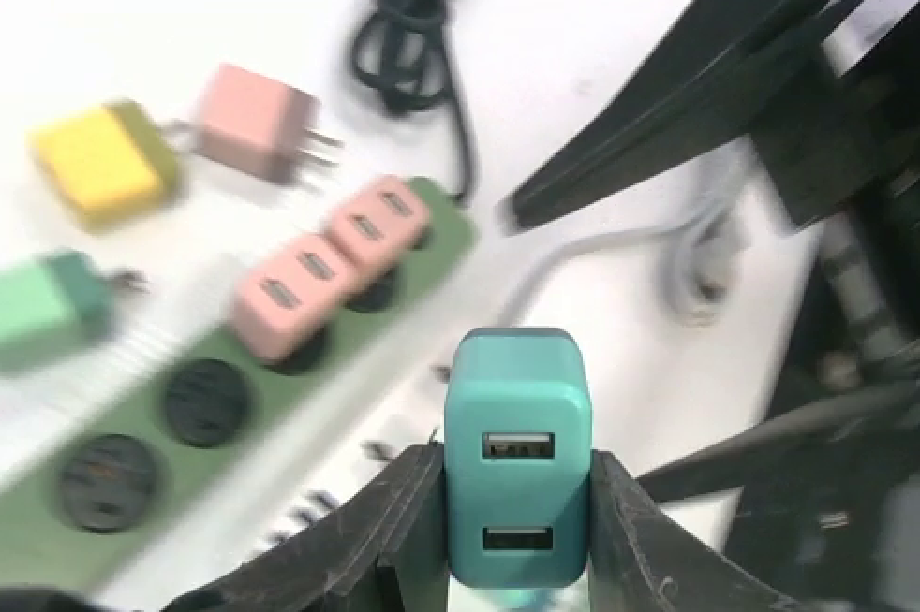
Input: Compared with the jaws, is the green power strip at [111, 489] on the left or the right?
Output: left
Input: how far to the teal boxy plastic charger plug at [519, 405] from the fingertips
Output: 3 cm
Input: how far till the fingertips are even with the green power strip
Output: 5 cm
